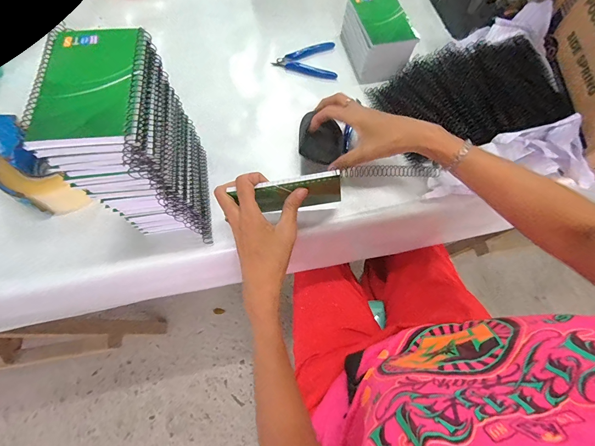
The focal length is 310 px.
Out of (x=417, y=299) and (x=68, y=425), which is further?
(x=68, y=425)

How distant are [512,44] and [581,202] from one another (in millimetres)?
299

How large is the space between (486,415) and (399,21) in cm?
53.3

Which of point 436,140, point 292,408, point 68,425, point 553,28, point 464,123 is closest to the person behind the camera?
point 292,408

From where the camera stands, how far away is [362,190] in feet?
1.492

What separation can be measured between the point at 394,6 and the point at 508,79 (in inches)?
8.35

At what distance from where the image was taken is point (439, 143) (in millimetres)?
372

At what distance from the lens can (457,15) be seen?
22.13 inches

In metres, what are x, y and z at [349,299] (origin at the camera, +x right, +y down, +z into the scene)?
(0.099, 0.146, 0.589)

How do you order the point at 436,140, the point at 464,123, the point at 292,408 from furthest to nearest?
the point at 464,123
the point at 436,140
the point at 292,408

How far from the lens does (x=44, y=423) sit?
0.951m

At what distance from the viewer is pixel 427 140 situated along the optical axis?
0.373 meters

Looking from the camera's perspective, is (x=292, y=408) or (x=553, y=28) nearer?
(x=292, y=408)

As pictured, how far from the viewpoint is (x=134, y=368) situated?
1.026m

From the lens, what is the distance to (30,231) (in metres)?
0.409

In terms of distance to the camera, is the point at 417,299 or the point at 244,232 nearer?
the point at 244,232

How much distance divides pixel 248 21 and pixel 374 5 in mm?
237

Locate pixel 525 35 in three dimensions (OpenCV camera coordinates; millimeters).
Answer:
(356, -291, 481)

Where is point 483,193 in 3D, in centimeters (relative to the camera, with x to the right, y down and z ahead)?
(22.9, -3.7, 38.1)

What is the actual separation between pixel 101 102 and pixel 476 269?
1258mm

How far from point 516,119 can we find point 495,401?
40.1 cm

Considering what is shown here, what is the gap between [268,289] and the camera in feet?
1.077

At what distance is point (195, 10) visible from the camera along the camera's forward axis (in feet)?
1.975
